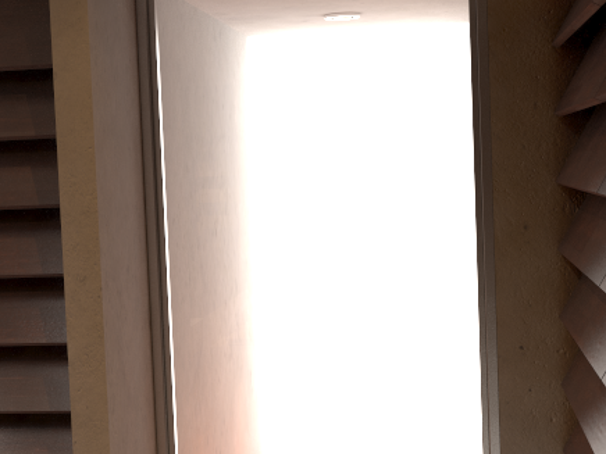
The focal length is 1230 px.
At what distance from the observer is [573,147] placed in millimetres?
3476

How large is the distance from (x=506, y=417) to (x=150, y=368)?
3.41 ft

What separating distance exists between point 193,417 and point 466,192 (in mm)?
1045

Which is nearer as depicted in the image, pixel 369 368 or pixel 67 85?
pixel 67 85

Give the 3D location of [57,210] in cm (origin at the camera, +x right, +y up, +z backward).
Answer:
(-69, 5, -342)

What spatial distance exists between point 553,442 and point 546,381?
0.58 ft

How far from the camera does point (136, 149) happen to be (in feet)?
11.6

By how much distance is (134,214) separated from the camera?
11.5 ft

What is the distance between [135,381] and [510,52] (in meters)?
1.40

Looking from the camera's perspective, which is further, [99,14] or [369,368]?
[369,368]

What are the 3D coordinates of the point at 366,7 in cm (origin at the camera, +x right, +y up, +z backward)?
(18, 63, -355)

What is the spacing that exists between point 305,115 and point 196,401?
911 millimetres

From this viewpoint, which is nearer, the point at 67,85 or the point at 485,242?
the point at 67,85

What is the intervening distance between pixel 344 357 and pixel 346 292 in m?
0.19

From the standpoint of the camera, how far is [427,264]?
3.57 m

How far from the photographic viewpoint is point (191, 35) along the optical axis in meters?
3.61

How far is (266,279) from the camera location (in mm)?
3628

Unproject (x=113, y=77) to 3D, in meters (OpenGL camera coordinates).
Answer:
(-0.51, 0.41, -3.32)

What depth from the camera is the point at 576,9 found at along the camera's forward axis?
10.1ft

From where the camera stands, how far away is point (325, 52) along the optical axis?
3569mm

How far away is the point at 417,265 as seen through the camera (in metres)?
3.58
